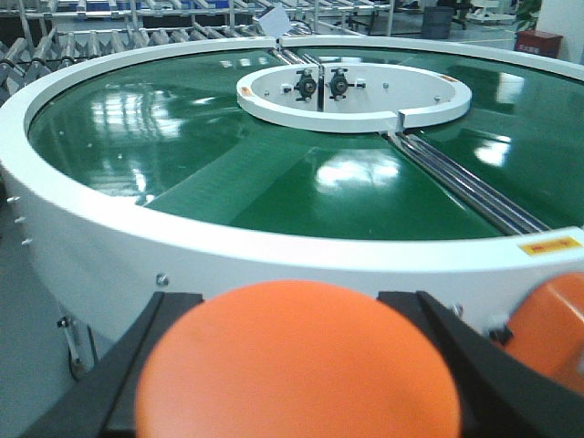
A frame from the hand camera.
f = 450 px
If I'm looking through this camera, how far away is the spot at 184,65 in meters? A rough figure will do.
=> 1.6 m
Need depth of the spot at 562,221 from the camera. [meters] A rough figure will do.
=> 0.7 m
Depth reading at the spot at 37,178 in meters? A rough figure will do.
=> 0.7 m
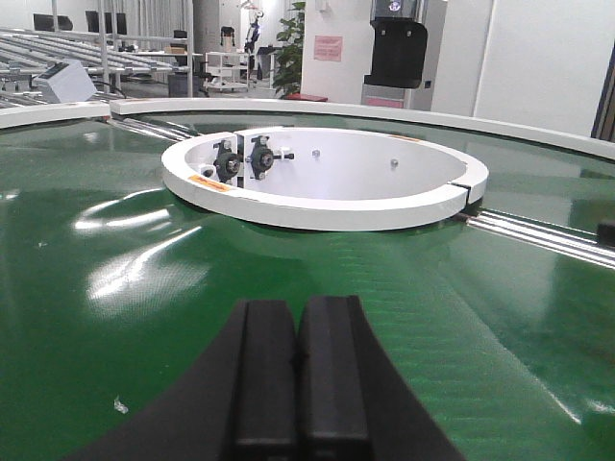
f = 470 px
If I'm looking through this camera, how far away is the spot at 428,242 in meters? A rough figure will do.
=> 0.6 m
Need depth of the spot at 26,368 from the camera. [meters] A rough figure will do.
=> 0.4 m
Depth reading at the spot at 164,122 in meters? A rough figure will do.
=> 1.3 m
